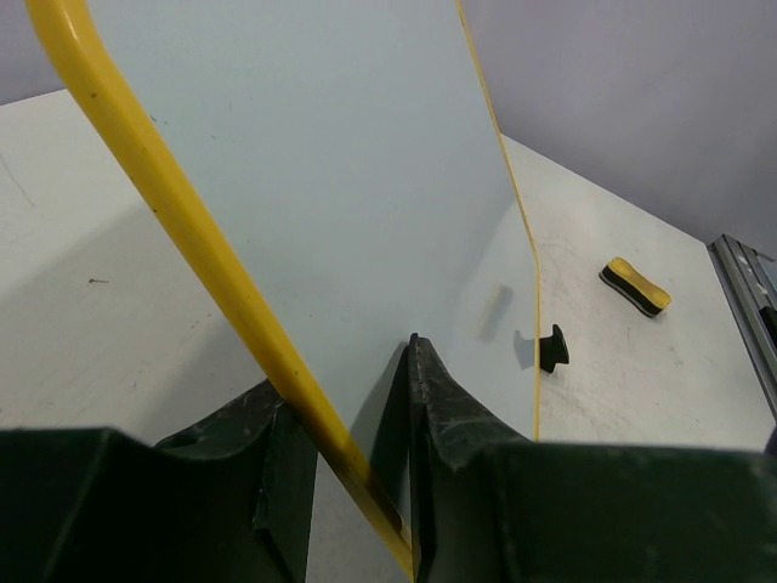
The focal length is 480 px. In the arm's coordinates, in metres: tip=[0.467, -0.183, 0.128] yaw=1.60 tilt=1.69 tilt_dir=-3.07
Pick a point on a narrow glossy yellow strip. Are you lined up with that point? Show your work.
Narrow glossy yellow strip: at (66, 30)
Where the gripper would land if it went straight down: (362, 349)
Offset right in the picture ≈ -0.070 m
Offset up in the picture ≈ -0.021 m (as if seen from straight overhead; perspective puts the point's pixel above the landing spot)
Picture right, in the arm's axes = (cos(yaw), sin(yaw)) = (cos(1.60), sin(1.60)) = (-0.029, 1.000)
Picture up, in the arm's axes = (-sin(yaw), cos(yaw)) = (-1.000, -0.029)
Move = offset right × picture right + offset up × picture up = -0.070 × (-0.029, 1.000) + (-0.021) × (-1.000, -0.029) = (0.023, -0.069) m
New position = tip + move = (0.467, -0.183) + (0.023, -0.069) = (0.490, -0.252) m
Distance to move = √(0.023² + (-0.069)²) = 0.073 m
Lined up (within 0.02 m)? 0.073 ≥ 0.02, so no
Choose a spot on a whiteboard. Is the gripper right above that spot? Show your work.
Whiteboard: at (330, 132)
Where the gripper would land if it went straight down: (362, 349)
Offset right in the picture ≈ -0.027 m
Offset up in the picture ≈ 0.038 m
Picture right, in the arm's axes = (cos(yaw), sin(yaw)) = (cos(1.60), sin(1.60)) = (-0.029, 1.000)
Picture up, in the arm's axes = (-sin(yaw), cos(yaw)) = (-1.000, -0.029)
Move = offset right × picture right + offset up × picture up = -0.027 × (-0.029, 1.000) + 0.038 × (-1.000, -0.029) = (-0.037, -0.028) m
New position = tip + move = (0.467, -0.183) + (-0.037, -0.028) = (0.430, -0.211) m
Distance to move = √((-0.037)² + (-0.028)²) = 0.046 m
Lined up (within 0.02 m)? 0.046 ≥ 0.02, so no
